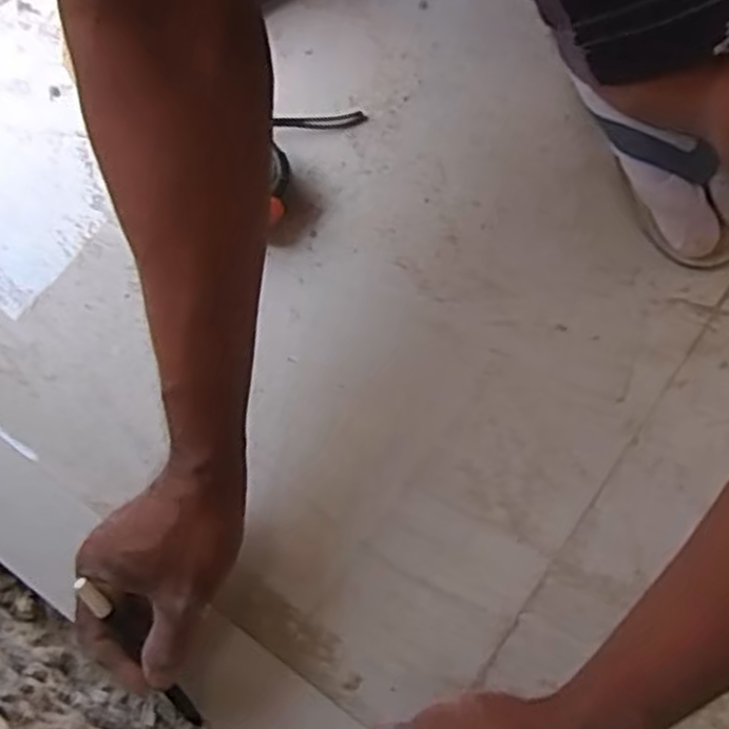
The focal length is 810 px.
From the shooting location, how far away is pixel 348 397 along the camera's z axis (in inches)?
20.93

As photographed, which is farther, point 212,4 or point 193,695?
point 193,695

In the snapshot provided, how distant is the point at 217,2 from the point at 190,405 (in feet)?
0.624

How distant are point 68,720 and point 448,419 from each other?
0.281 meters

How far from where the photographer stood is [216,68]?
1.194 ft

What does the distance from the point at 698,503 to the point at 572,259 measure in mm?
179

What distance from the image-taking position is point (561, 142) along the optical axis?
1.905 ft

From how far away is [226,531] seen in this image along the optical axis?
435mm

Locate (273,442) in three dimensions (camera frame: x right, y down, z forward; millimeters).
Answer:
(-59, 51, 524)

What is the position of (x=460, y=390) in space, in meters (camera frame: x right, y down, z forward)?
(0.063, 0.017, 0.532)

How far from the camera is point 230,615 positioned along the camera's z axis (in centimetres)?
49.4

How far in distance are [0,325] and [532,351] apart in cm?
36.4

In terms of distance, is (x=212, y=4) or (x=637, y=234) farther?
(x=637, y=234)

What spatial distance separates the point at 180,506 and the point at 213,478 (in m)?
0.022

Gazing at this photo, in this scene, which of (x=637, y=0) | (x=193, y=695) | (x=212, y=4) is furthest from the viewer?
(x=193, y=695)

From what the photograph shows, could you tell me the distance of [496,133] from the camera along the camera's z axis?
58.0cm

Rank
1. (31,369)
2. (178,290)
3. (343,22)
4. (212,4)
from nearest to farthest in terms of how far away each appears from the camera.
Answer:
1. (212,4)
2. (178,290)
3. (31,369)
4. (343,22)

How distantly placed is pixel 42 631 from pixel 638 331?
431 millimetres

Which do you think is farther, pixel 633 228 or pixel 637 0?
pixel 633 228

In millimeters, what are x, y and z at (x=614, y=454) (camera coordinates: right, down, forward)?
(160, 58, 521)

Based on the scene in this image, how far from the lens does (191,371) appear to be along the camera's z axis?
40.6 cm

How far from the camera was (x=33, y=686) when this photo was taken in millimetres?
442

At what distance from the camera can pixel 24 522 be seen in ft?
1.694
